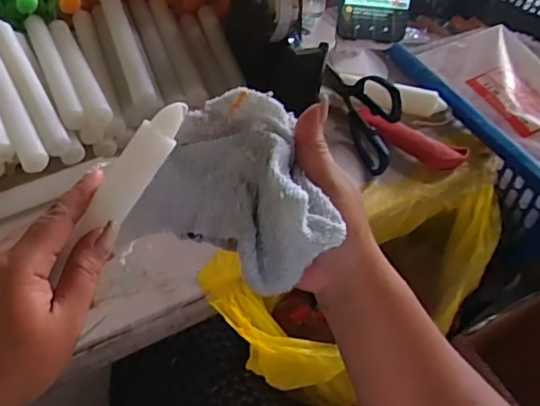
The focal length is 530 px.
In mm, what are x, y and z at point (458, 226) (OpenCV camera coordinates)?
(202, 24, 600)

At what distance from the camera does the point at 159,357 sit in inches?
22.97

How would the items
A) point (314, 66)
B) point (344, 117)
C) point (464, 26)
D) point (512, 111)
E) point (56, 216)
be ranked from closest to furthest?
point (56, 216) < point (314, 66) < point (344, 117) < point (512, 111) < point (464, 26)

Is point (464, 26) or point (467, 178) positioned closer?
point (467, 178)

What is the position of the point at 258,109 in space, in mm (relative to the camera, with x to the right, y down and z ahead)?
(-8, -61, 341)

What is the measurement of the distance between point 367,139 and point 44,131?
1.044 feet

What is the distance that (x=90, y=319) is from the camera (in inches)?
16.16

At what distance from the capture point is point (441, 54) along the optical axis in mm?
745

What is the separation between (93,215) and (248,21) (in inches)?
14.63

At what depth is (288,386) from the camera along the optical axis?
480 millimetres

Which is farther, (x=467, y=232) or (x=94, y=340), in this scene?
(x=467, y=232)

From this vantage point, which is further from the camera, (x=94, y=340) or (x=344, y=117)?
(x=344, y=117)

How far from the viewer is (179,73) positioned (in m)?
0.55

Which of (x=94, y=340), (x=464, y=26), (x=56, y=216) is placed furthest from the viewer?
(x=464, y=26)

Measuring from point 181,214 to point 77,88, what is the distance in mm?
212

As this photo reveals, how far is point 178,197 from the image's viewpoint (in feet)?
1.16

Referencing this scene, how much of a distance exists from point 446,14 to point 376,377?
82.1 cm

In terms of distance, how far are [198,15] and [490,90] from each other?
1.260ft

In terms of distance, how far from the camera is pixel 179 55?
1.860 feet

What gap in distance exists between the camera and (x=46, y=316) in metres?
0.26

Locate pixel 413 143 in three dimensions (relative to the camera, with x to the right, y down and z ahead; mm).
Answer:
(148, -63, 567)

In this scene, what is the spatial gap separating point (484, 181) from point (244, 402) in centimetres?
33.6

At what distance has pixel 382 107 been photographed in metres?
0.53
